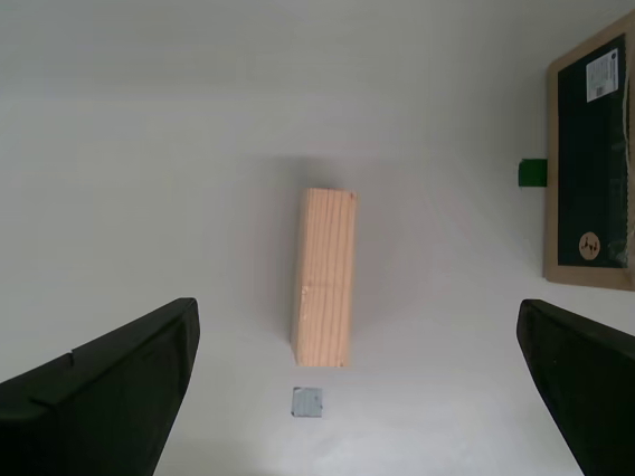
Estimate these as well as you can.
At full length, the wooden block at (325, 257) measures close to 4.8 in.
The wooden block at (325, 257) has a width of 1.5 in.
